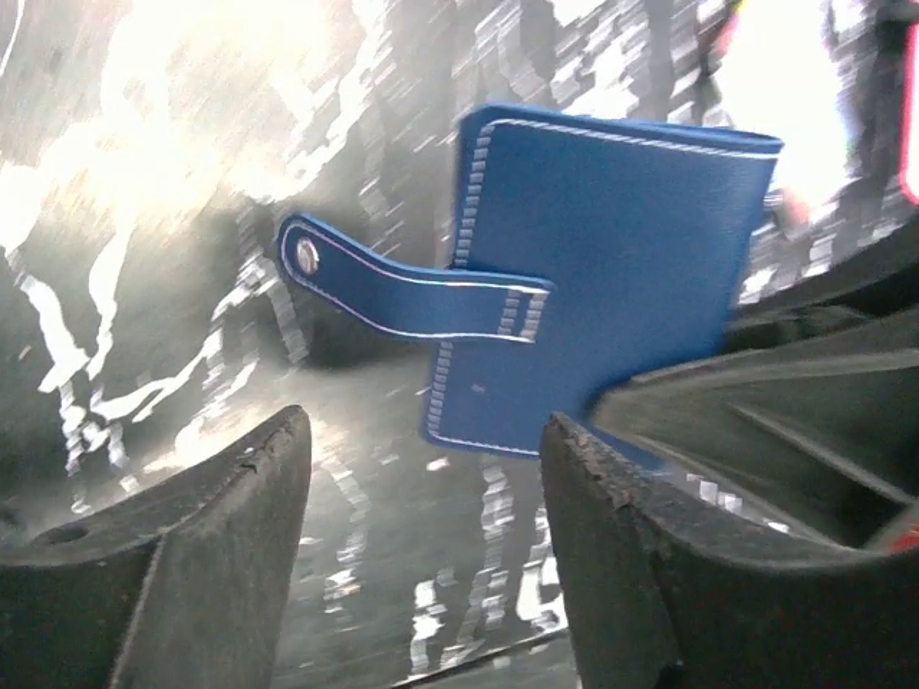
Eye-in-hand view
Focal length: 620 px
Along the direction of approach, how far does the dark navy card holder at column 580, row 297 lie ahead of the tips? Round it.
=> about 3cm
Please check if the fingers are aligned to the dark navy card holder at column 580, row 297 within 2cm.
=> no
